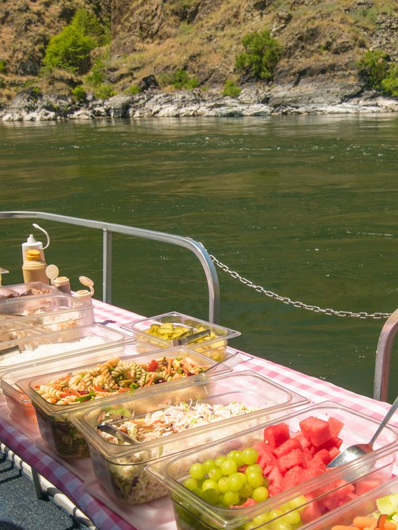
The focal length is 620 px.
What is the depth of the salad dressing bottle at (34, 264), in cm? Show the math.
Edge pixels: (35, 248), (35, 282)
Actual size ≈ 16.7 cm
Apparent size = 282 - 248 = 34 px
Distance = focal length · actual size / apparent size = 620 · 16.7 / 34 = 304.5 cm
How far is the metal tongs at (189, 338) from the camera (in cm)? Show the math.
Edge pixels: (172, 343), (210, 330)
Actual size ≈ 13.2 cm
Apparent size = √((210 - 172)² + (343 - 330)²) = 40 px
Distance = focal length · actual size / apparent size = 620 · 13.2 / 40 = 204.6 cm
